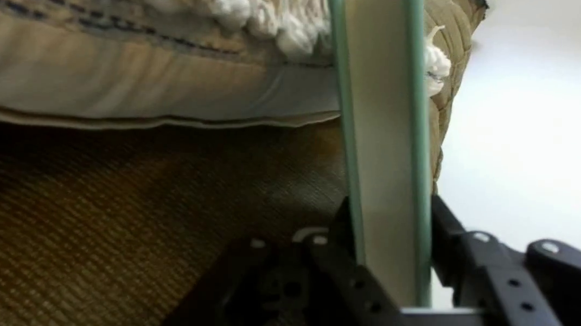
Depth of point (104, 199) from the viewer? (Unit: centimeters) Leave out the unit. 19
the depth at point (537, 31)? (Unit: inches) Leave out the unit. 55
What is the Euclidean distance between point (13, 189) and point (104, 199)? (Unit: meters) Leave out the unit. 0.04
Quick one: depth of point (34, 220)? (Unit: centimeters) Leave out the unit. 18
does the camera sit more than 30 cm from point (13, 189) no
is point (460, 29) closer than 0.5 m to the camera no
